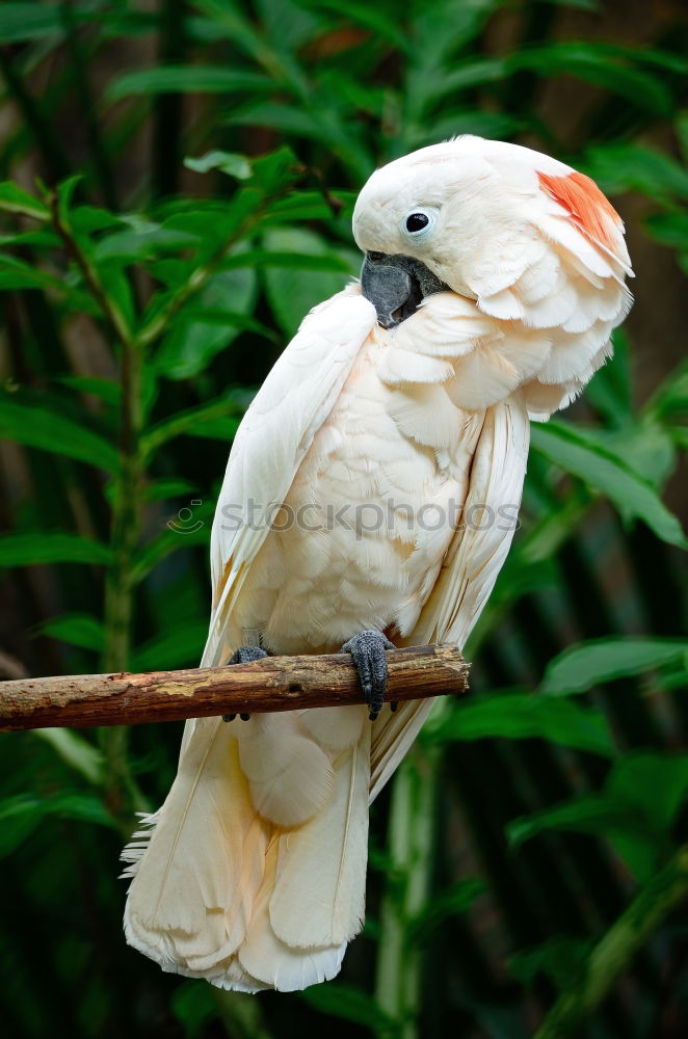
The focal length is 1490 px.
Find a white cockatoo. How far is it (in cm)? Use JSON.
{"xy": [367, 536], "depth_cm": 73.6}
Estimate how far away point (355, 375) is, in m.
0.74
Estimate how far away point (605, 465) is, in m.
0.79
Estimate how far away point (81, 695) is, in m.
0.64
